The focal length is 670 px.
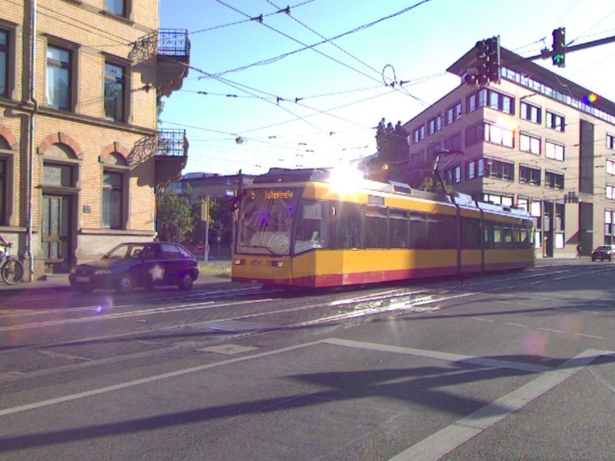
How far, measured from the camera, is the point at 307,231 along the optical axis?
2206 cm

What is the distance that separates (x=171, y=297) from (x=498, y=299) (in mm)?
7801

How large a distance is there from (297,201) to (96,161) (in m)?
7.50

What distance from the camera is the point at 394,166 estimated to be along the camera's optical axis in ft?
250

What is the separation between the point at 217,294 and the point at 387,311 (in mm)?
4388

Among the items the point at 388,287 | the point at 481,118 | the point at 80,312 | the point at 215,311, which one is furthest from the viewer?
the point at 481,118

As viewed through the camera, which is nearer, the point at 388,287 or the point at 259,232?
the point at 259,232

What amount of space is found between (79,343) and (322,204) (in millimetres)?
10676

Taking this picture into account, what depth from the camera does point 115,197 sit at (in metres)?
22.6

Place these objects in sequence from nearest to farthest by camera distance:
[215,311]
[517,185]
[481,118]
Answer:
[215,311] < [481,118] < [517,185]

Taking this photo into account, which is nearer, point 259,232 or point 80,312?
point 80,312

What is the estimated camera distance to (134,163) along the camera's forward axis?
2287cm

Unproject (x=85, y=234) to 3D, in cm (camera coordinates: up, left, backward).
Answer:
(-12, 716, -2090)

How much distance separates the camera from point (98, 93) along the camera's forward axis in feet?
69.8

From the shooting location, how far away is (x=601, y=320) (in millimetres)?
13372

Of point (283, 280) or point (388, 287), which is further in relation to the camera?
point (388, 287)

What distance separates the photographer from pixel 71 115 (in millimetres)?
20311

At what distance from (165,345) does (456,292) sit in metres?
11.1

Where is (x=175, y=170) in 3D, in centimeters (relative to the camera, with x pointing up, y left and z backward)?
(228, 522, -2592)

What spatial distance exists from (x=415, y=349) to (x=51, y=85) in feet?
51.2

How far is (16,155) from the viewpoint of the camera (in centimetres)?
1859

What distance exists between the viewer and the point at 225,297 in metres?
15.6

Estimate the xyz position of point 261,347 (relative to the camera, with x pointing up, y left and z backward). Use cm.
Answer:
(-145, 61, -864)
